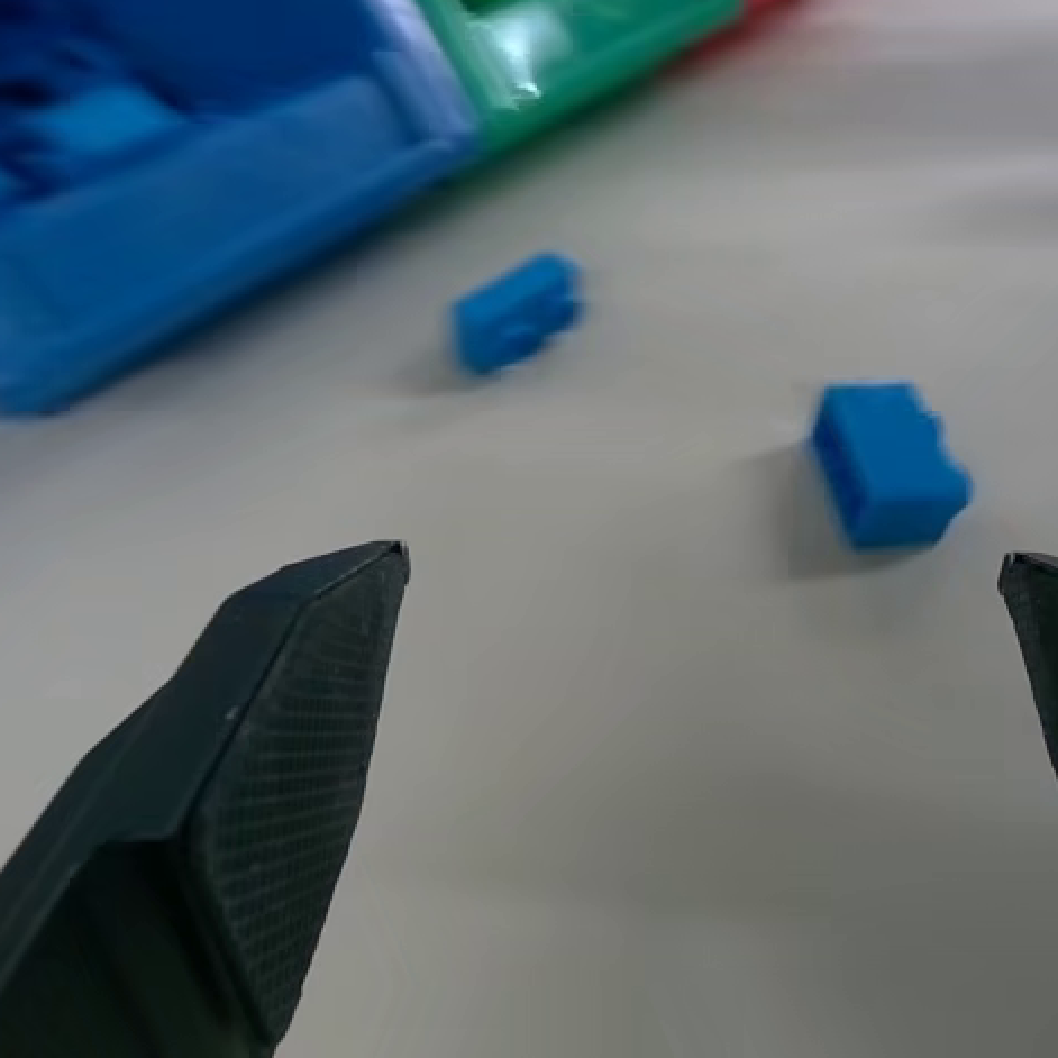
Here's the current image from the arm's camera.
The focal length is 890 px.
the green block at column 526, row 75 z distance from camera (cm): 24
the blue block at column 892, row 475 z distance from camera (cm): 16
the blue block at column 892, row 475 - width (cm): 2
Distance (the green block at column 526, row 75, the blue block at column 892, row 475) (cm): 15
